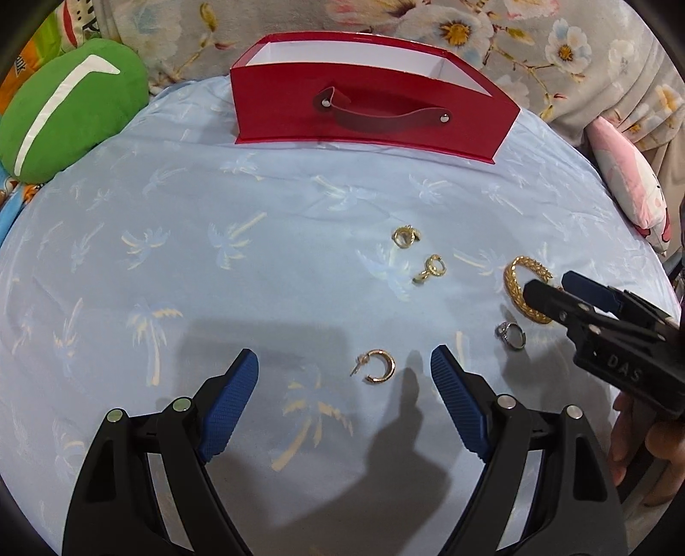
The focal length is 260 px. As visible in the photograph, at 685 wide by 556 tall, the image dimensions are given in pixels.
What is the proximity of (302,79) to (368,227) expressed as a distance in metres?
0.161

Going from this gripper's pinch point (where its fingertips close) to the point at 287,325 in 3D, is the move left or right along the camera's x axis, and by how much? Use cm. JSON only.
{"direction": "left", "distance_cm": 2.9}

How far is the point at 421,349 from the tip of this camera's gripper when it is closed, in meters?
0.044

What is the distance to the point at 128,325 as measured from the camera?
0.121 m

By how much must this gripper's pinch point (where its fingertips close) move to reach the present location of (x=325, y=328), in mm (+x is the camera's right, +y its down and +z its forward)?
(-9, -8, 8)

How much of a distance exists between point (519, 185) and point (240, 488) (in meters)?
0.393

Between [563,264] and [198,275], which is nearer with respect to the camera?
[198,275]

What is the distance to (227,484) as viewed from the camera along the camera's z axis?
0.085 m

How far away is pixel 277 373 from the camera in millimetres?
121

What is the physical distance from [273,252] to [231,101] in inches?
12.07

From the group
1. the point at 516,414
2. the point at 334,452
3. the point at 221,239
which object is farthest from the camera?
the point at 221,239

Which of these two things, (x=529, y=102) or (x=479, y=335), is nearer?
(x=479, y=335)

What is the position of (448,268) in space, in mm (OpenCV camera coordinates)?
(73, -6, 171)

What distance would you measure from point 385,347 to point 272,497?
9.6 cm

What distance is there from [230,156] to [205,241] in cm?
11.4

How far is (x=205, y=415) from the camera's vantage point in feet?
0.218

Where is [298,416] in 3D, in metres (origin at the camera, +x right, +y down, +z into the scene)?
(-0.021, 0.065, 0.110)

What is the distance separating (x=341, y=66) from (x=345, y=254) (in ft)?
0.593

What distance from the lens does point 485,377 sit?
0.421 ft

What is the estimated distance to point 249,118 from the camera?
22.7cm

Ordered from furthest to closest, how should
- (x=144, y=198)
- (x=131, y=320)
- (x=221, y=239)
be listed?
(x=144, y=198) → (x=221, y=239) → (x=131, y=320)

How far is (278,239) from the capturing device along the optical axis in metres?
0.169

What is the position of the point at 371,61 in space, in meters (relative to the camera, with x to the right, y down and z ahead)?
(0.051, -0.382, 0.347)

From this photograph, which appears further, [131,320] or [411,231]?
[411,231]

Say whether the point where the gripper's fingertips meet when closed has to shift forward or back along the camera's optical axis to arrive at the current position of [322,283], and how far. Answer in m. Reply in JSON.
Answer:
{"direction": "forward", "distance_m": 0.023}

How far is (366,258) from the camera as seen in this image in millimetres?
168

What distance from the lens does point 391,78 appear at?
19.6cm
